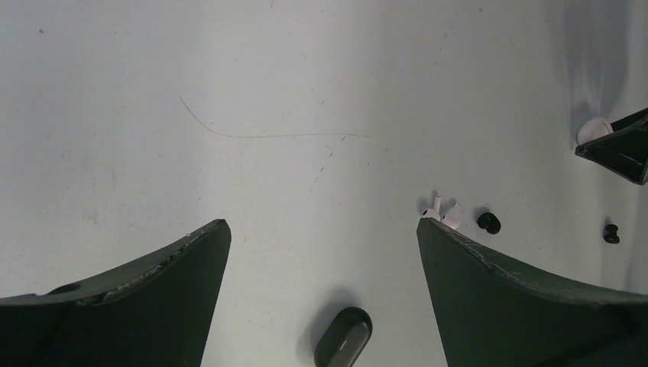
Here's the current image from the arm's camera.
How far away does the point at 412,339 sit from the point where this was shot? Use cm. Close to 34.9 cm.
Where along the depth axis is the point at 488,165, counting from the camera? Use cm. That's 37.0 cm.
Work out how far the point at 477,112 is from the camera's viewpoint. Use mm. Depth: 359 mm.
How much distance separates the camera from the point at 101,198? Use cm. The camera is 23.6 cm from the point at 101,198.
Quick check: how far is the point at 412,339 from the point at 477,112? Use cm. approx 25.5 cm
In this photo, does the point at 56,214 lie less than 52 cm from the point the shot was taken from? Yes.
